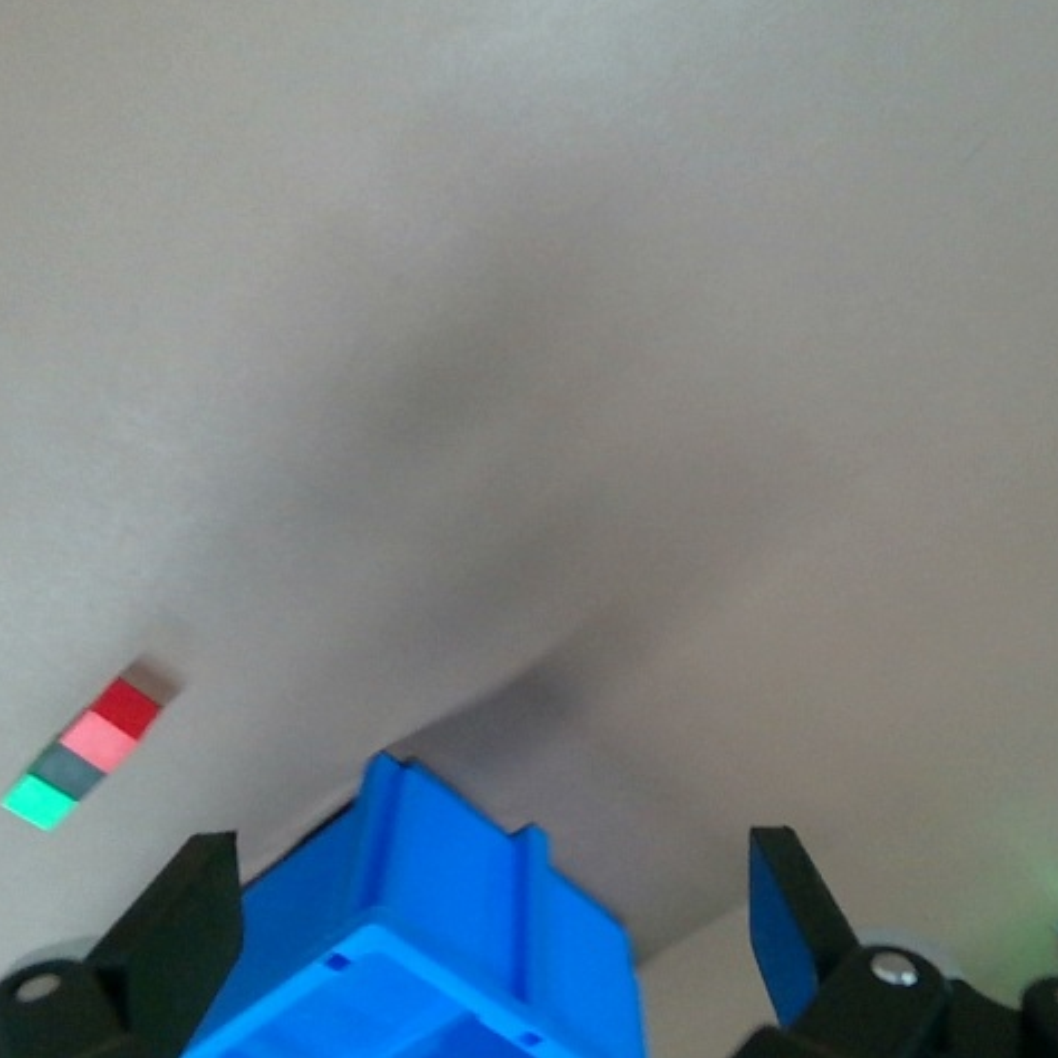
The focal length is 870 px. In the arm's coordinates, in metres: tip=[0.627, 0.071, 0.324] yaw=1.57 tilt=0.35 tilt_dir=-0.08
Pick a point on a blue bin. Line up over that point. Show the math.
Blue bin: at (420, 936)
Where the gripper would land: (539, 364)
Error right in the image ≈ -0.064 m
Error up in the image ≈ -0.264 m
Image right, in the arm's axes = (cos(yaw), sin(yaw)) = (cos(1.57), sin(1.57)) = (0.001, 1.000)
Image up, in the arm's axes = (-sin(yaw), cos(yaw)) = (-1.000, 0.001)
Move = error right · image right + error up · image up = -0.064 · (0.001, 1.000) + (-0.264) · (-1.000, 0.001) = (0.264, -0.064) m
Target = tip + move = (0.627, 0.071) + (0.264, -0.064) = (0.891, 0.007) m
Distance to move = √(0.264² + (-0.064)²) = 0.272 m
Already lined up (within 0.02 m)? 0.272 ≥ 0.02, so no
